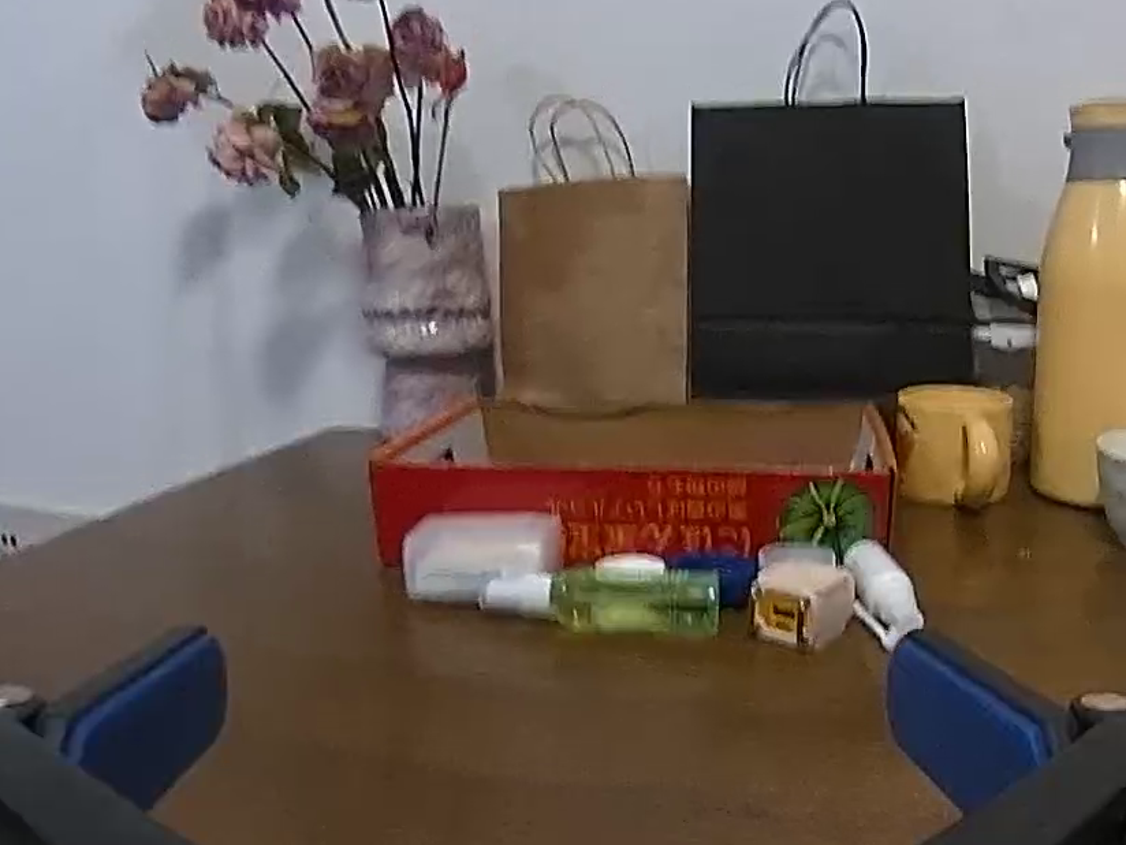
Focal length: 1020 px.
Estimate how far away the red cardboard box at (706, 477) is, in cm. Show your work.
Real span: about 32.2 cm
Opposite edges: (371, 485), (893, 474)
Span in the image = sqrt((893 - 371)^2 + (485 - 474)^2) = 522 px
Distance = focal length * real span / span in the image = 1020 * 32.2 / 522 = 62.9 cm
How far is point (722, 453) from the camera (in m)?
0.82
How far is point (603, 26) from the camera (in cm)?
100.5
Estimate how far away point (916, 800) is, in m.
0.35
